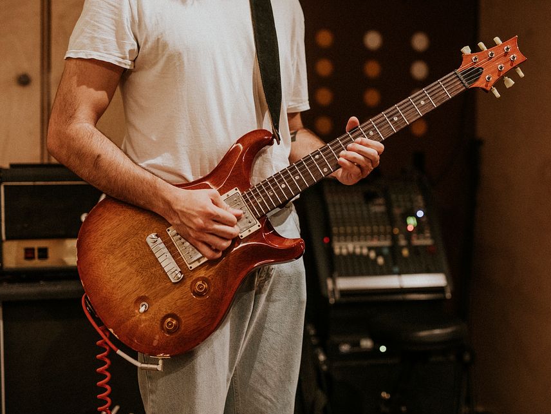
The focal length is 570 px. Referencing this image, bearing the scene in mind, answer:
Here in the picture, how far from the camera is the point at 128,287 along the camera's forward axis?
129cm

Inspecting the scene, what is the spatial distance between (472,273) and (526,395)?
27.5 inches

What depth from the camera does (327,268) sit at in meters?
2.41

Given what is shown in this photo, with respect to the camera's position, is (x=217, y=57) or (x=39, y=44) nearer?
(x=217, y=57)

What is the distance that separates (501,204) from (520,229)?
0.65ft

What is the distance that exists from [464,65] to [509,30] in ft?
5.03

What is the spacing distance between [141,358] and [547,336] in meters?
1.95

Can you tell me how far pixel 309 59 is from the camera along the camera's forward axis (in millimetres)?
2973

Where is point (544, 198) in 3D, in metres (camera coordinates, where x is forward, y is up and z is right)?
(2.57, 0.04, 1.21)

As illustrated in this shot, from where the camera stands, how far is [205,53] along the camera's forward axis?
136 cm

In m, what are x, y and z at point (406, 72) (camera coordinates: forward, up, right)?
(3.08, 0.73, 0.71)

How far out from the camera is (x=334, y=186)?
2.59m

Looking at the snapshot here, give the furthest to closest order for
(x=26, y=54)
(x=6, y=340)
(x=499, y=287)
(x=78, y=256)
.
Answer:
(x=499, y=287) > (x=26, y=54) > (x=6, y=340) > (x=78, y=256)

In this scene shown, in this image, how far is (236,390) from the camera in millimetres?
1469

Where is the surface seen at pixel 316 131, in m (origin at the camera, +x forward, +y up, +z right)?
(3.00, 0.39, 0.21)

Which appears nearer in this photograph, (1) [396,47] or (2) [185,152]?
(2) [185,152]

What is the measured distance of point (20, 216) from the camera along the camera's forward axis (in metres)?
1.91

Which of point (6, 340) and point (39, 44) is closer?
point (6, 340)

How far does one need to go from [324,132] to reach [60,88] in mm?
1842

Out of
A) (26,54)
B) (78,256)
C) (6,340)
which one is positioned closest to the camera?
(78,256)

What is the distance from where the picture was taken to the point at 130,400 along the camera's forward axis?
197 cm

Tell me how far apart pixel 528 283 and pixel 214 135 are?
1.93 meters

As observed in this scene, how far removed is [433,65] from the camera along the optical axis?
10.1 feet
